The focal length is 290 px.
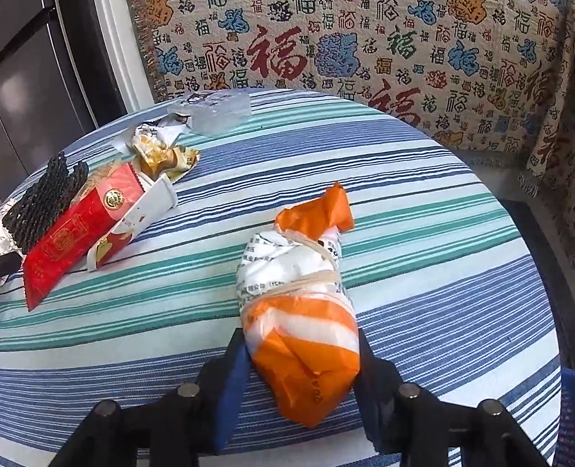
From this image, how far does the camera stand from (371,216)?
0.180 m

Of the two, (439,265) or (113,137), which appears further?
(113,137)

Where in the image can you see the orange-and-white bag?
(302,310)

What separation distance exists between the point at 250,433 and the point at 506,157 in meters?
0.818

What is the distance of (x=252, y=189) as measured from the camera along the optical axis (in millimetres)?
210

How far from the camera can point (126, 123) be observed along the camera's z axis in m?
0.373

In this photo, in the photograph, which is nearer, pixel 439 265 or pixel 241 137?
pixel 439 265

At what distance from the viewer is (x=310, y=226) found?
134mm

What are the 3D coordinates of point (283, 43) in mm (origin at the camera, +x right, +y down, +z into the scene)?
(-11, -378, 480)

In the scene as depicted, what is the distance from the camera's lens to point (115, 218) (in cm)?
16.5

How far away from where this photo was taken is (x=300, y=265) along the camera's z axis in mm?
114

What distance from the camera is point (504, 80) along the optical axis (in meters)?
0.432

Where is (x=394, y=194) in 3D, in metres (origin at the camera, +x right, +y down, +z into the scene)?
(0.076, -0.029, 0.195)

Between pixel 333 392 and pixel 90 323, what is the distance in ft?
0.478

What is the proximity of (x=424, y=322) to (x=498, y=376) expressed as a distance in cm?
5.0

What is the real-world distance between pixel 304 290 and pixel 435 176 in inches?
6.65

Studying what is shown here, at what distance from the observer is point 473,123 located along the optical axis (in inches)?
21.07

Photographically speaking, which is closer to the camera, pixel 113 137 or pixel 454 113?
pixel 113 137
